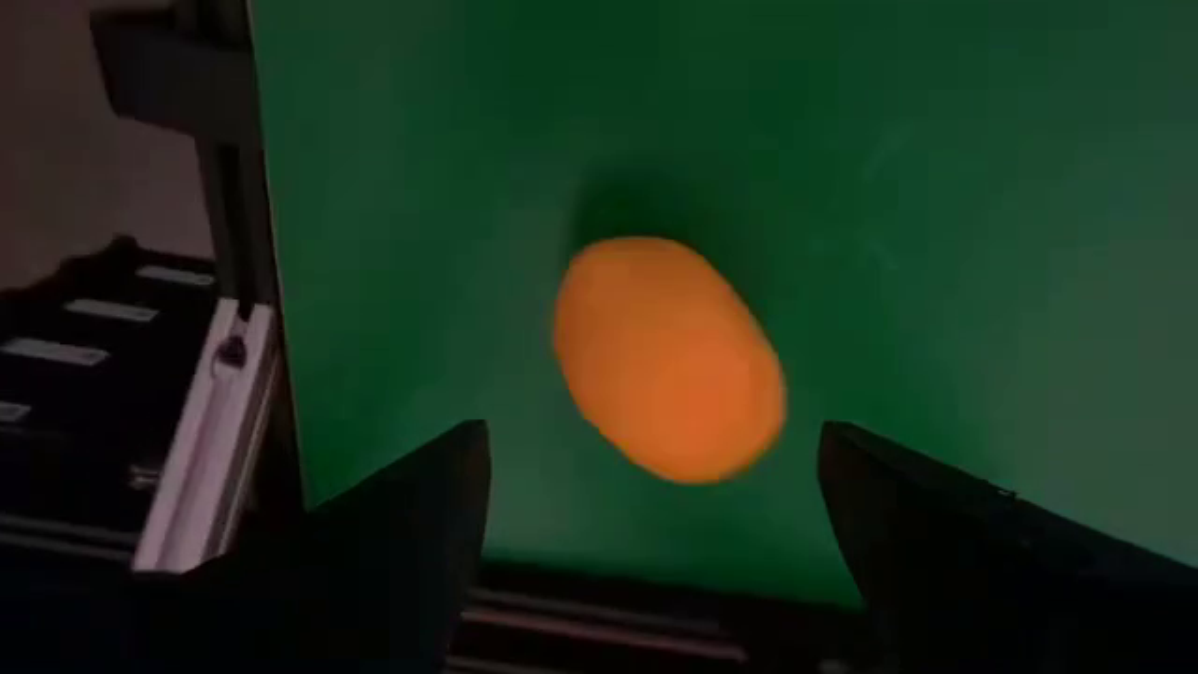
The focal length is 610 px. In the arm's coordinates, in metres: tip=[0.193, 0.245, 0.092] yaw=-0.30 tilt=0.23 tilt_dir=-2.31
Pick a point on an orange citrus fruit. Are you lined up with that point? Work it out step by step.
Orange citrus fruit: pixel (667, 356)
Where the gripper would land: (664, 323)
Gap right in the image ≈ 0.000 m
Gap up in the image ≈ -0.008 m
Image right, in the arm's axes = (cos(yaw), sin(yaw)) = (cos(-0.30), sin(-0.30)) = (0.955, -0.296)
Image up, in the arm's axes = (-sin(yaw), cos(yaw)) = (0.296, 0.955)
Move = gap right · image right + gap up · image up = 0.000 · (0.955, -0.296) + (-0.008) · (0.296, 0.955) = (-0.002, -0.008) m
Goal = tip + move = (0.193, 0.245) + (-0.002, -0.008) = (0.191, 0.237) m
Length of the move = √((-0.002)² + (-0.008)²) = 0.008 m
Lined up (within 0.02 m)? 0.008 < 0.02, so yes
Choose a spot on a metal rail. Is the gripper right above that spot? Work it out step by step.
Metal rail: pixel (197, 459)
Where the gripper would land: (664, 323)
Gap right in the image ≈ -0.158 m
Gap up in the image ≈ -0.074 m
Image right, in the arm's axes = (cos(yaw), sin(yaw)) = (cos(-0.30), sin(-0.30)) = (0.955, -0.296)
Image up, in the arm's axes = (-sin(yaw), cos(yaw)) = (0.296, 0.955)
Move = gap right · image right + gap up · image up = -0.158 · (0.955, -0.296) + (-0.074) · (0.296, 0.955) = (-0.173, -0.024) m
Goal = tip + move = (0.193, 0.245) + (-0.173, -0.024) = (0.020, 0.221) m
Length of the move = √((-0.173)² + (-0.024)²) = 0.175 m
Lined up (within 0.02 m)? 0.175 ≥ 0.02, so no
